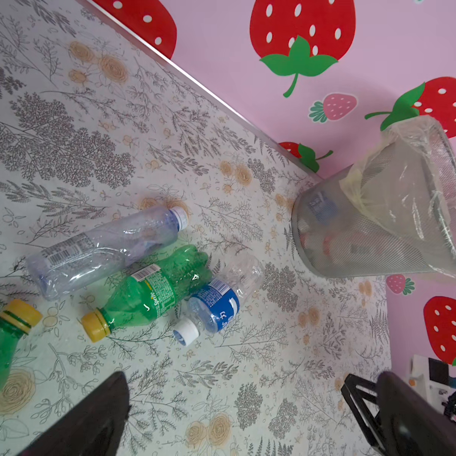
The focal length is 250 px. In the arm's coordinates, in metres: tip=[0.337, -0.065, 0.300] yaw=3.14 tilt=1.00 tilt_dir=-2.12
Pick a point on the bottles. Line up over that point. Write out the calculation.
Bottles: pixel (154, 292)
Going straight down, the gripper lands at: (98, 352)
Error right in the picture ≈ 0.036 m
Error up in the picture ≈ 0.063 m
Picture right, in the arm's axes = (cos(yaw), sin(yaw)) = (cos(3.14), sin(3.14)) = (-1.000, 0.002)
Picture up, in the arm's axes = (-sin(yaw), cos(yaw)) = (-0.002, -1.000)
Move = error right × picture right + error up × picture up = 0.036 × (-1.000, 0.002) + 0.063 × (-0.002, -1.000) = (-0.036, -0.063) m
Target = tip + move = (0.337, -0.065) + (-0.036, -0.063) = (0.301, -0.128) m
Distance to move = √((-0.036)² + (-0.063)²) = 0.073 m
Lined up before moving (within 0.02 m)? 0.073 ≥ 0.02, so no
